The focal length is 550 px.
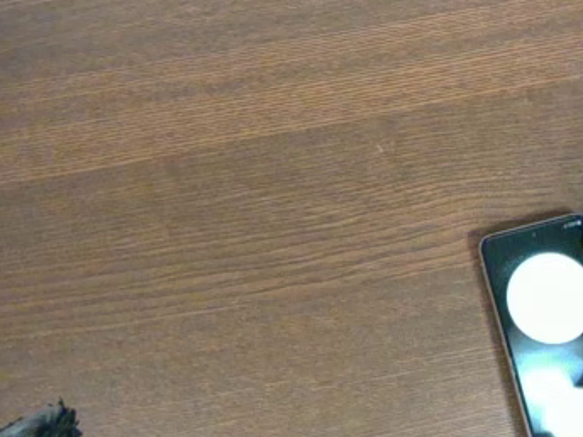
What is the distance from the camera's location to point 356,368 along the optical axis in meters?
0.344

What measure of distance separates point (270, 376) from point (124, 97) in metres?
0.206

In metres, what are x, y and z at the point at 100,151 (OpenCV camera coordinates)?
(-0.124, -0.043, 0.377)

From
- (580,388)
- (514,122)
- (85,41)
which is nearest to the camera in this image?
(580,388)

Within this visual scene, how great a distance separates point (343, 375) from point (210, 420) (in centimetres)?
8.9

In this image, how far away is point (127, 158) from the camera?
374 millimetres

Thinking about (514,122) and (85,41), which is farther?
(85,41)

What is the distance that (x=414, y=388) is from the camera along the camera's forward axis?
33.8 cm

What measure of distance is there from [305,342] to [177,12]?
0.769 feet

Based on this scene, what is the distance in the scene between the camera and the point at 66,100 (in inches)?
15.08

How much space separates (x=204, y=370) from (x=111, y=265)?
9.1 cm

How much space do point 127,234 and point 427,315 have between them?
0.659ft

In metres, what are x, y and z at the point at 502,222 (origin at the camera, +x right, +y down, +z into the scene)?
(0.136, 0.003, 0.345)

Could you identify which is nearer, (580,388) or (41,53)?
(580,388)

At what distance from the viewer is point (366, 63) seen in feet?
1.200

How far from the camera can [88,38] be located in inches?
15.21

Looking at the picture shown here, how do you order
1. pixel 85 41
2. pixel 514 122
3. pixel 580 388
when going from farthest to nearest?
pixel 85 41
pixel 514 122
pixel 580 388

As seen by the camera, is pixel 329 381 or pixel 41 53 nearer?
pixel 329 381

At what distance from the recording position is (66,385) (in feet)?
1.184

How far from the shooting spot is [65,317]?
366 millimetres

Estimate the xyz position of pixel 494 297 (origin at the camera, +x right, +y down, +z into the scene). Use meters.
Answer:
(0.127, 0.049, 0.333)

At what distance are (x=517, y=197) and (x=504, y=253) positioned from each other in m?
0.039

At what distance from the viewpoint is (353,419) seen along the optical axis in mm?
340
